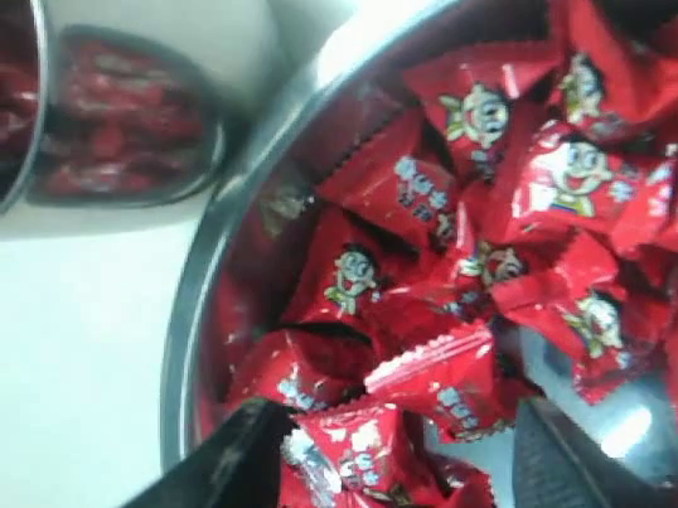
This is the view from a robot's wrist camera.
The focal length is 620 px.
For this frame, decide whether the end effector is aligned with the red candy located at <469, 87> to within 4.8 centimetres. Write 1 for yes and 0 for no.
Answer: 0
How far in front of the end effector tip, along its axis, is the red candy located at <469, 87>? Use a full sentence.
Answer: Along where the gripper points, the separation between its tips and the red candy located at <469, 87> is 2.2 centimetres.
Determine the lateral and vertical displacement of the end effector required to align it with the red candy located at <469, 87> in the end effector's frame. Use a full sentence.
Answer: To center the red candy located at <469, 87> on the tool axis, the gripper moves 1.4 centimetres to the right and 6.4 centimetres up.
